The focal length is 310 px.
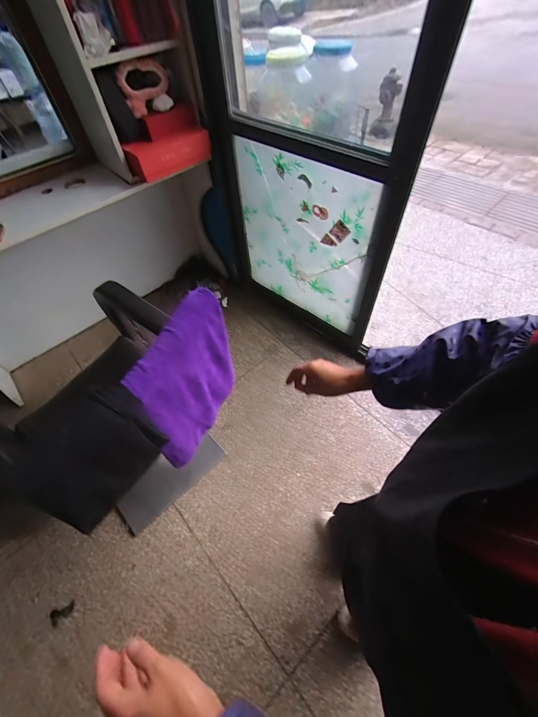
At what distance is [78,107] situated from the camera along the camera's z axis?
1.219 meters

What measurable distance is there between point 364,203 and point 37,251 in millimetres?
1495

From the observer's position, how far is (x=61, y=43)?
1.016 metres

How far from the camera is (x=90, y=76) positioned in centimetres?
103.5

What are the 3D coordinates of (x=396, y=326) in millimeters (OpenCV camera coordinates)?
(705, -176, 1692)

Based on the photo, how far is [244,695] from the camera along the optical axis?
3.005ft

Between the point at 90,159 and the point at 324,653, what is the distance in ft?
6.734

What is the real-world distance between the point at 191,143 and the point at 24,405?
1465 millimetres

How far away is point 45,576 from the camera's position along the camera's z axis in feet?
3.621

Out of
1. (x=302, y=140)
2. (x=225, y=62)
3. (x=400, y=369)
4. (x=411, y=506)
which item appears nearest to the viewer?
(x=411, y=506)

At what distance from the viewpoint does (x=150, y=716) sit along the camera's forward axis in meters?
0.277

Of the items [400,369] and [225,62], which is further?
[225,62]

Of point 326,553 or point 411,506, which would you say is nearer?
point 411,506

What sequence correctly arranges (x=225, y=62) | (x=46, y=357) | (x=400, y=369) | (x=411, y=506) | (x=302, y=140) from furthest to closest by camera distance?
(x=46, y=357), (x=225, y=62), (x=302, y=140), (x=400, y=369), (x=411, y=506)

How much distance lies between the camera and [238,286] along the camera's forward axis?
75.17 inches

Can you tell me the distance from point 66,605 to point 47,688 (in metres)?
0.201

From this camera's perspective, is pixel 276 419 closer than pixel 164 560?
No

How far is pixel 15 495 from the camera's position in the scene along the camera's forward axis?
1.520 ft

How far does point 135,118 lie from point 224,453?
138.0 centimetres

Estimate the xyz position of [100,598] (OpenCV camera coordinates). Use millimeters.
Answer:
(-586, 835, 1064)

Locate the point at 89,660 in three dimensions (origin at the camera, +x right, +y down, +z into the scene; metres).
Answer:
(-0.570, 0.956, 0.968)

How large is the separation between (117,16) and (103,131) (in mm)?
352

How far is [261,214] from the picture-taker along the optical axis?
1.427m
